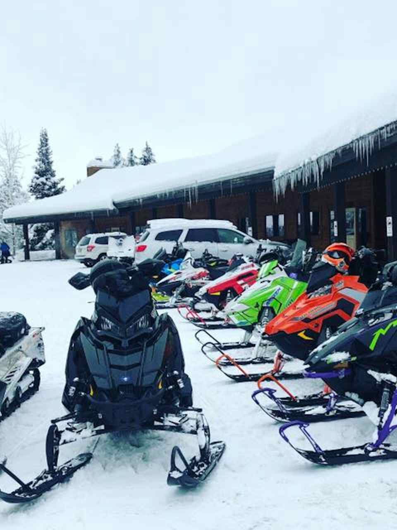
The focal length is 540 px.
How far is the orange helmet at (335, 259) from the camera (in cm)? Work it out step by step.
Opposite edges: (322, 252), (348, 268)
Real size ≈ 28.0 cm
Apparent size = √((348 - 322)² + (268 - 252)²) = 31 px
Depth = focal length × real size / apparent size = 540 × 28.0 / 31 = 487.7 cm
